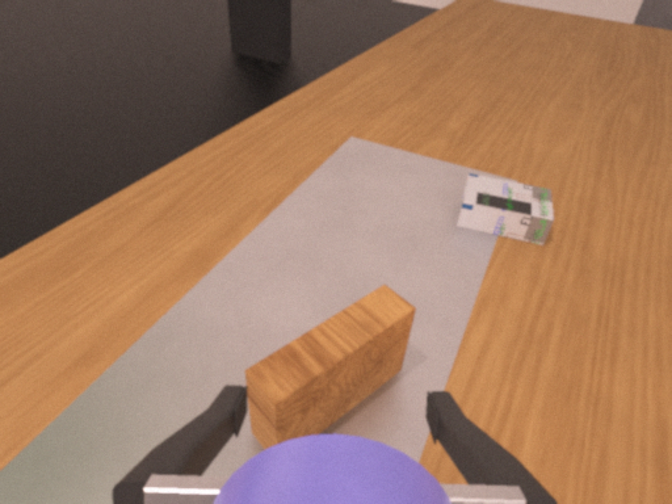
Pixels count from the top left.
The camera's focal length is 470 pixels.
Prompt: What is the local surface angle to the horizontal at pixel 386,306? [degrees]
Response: 0

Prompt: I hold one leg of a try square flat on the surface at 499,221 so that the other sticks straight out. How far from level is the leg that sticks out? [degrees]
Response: 0

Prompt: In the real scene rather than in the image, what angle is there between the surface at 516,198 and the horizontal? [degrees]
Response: 0

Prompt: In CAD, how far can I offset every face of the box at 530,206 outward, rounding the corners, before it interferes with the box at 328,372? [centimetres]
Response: 17.6

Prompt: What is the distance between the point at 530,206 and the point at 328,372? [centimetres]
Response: 28.4

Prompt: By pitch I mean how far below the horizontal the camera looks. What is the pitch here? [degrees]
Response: 40

